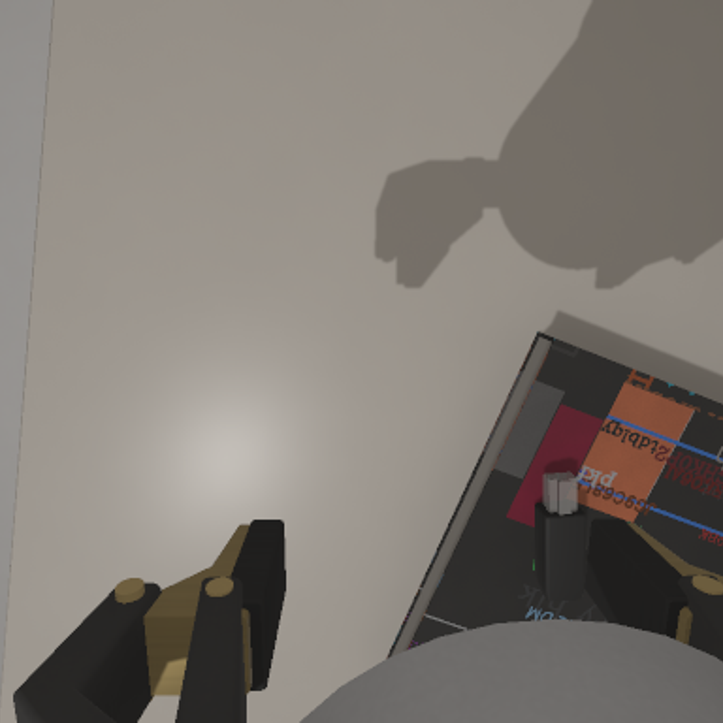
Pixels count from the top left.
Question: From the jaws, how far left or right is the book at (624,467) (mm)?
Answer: 100 mm to the right.

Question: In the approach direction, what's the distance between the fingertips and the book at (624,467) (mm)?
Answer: Roughly 104 mm.

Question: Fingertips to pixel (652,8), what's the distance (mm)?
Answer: Roughly 229 mm.

